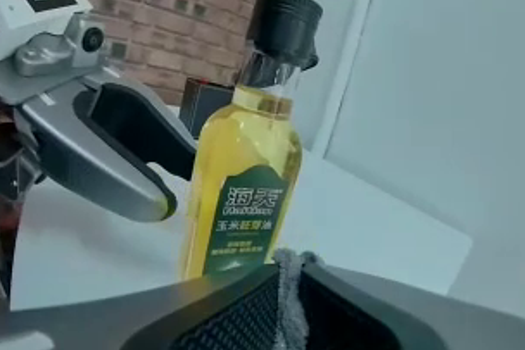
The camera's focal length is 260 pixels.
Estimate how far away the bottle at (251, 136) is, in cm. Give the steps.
Physical span ≈ 4.8 cm
Edges: (203, 128), (301, 146)
Apparent span = sqrt((301 - 203)^2 + (146 - 128)^2) = 100 px
Depth = focal length * physical span / apparent span = 260 * 4.8 / 100 = 12.5 cm
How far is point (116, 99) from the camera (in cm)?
16.4
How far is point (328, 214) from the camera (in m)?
0.373
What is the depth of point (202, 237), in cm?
12.2
